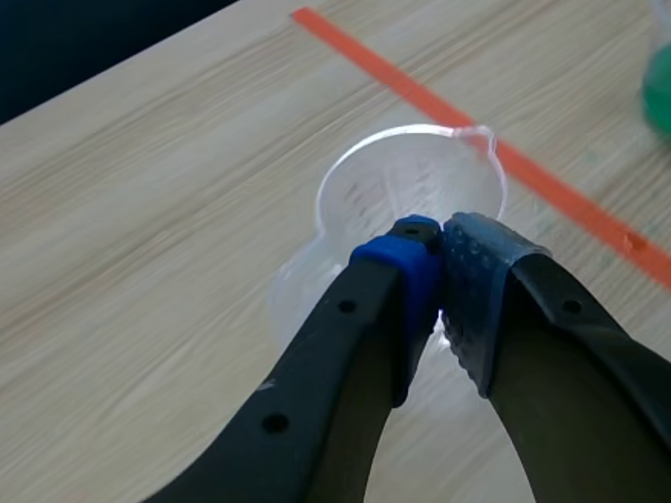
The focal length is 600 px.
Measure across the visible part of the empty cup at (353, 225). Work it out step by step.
Real size ≈ 12.6 cm
Endpoints: (276, 273), (494, 140)
Size in the image = √((494 - 276)² + (273 - 140)²) = 255 px
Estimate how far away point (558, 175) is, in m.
0.397
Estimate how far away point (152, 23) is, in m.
0.576
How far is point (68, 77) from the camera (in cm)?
54.4
